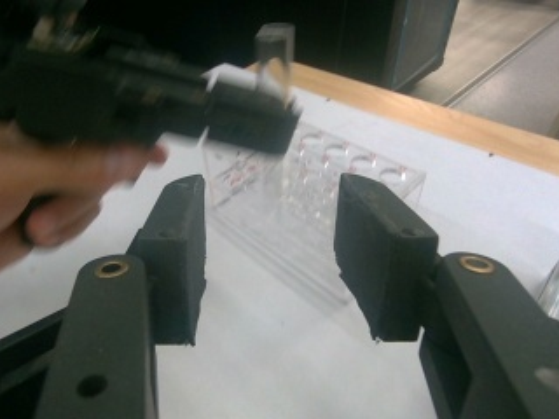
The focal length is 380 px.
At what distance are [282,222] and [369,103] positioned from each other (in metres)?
0.302

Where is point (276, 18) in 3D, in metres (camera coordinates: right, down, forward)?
(-0.012, -0.704, 1.396)

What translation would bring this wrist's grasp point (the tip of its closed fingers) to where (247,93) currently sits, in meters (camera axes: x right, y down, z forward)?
(-0.013, -0.060, 0.061)

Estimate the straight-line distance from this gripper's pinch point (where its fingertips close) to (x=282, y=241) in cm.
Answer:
20.5

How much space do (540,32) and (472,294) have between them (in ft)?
10.384

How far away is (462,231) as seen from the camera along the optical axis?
12.98 inches

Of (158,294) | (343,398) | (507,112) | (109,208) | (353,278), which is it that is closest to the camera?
(158,294)

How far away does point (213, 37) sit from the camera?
123.2cm

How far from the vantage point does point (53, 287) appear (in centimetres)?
29.0

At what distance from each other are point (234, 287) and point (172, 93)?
181mm

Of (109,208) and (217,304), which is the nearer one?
(217,304)

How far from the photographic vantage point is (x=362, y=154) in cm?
29.2

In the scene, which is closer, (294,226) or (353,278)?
(353,278)

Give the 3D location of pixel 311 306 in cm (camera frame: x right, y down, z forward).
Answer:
(2.3, 7.0, 27.8)

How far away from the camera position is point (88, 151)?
0.149 meters

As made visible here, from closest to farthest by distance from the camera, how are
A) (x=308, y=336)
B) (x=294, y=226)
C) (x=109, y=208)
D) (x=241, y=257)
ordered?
(x=308, y=336) < (x=294, y=226) < (x=241, y=257) < (x=109, y=208)

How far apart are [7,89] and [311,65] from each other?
57.19 inches

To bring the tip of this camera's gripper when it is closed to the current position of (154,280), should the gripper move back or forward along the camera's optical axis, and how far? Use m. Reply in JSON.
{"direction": "back", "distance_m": 0.039}

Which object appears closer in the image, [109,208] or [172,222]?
[172,222]

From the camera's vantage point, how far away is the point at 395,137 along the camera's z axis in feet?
1.425

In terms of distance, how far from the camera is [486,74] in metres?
2.129

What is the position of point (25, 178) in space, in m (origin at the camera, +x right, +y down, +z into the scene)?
(-0.105, -0.013, 0.147)

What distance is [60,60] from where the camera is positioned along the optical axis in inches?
4.84

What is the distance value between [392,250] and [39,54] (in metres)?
0.129

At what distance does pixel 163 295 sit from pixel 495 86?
7.676 ft

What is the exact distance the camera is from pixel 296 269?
0.303 meters

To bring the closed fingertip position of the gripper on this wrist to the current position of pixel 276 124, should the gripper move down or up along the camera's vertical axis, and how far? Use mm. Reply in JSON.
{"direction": "up", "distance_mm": 45}
